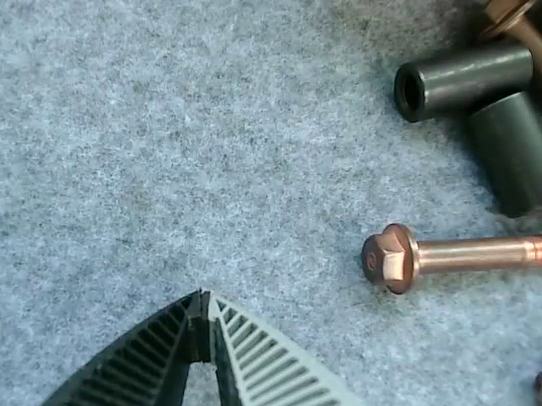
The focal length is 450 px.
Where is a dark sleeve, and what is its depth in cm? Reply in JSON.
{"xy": [511, 149], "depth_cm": 12.6}
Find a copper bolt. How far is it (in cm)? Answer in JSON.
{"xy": [449, 258], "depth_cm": 12.2}
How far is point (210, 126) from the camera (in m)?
0.138
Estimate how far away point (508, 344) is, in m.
0.135
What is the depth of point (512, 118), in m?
0.126
